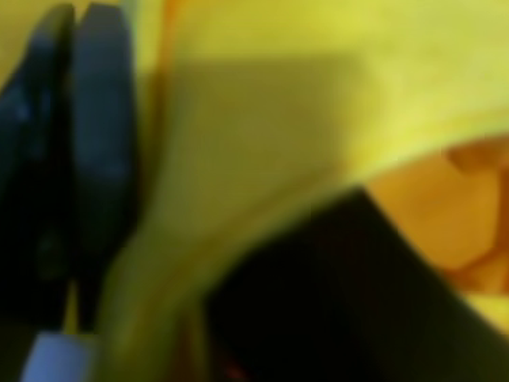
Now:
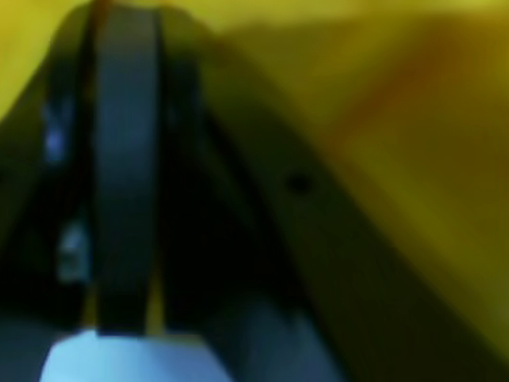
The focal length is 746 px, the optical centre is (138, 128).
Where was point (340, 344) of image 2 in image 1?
on the gripper
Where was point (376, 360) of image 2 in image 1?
on the gripper
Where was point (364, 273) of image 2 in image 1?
on the gripper
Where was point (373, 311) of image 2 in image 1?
on the gripper
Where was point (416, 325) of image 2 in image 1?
on the gripper
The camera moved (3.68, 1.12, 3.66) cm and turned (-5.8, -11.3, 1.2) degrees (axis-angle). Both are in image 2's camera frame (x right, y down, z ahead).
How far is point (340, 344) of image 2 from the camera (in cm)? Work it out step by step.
Match in image 1: it moves with the camera, so can't triangulate
Estimated depth ≈ 6.2 cm
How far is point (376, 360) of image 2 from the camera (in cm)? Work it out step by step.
Match in image 1: it moves with the camera, so can't triangulate
Estimated depth ≈ 6.1 cm
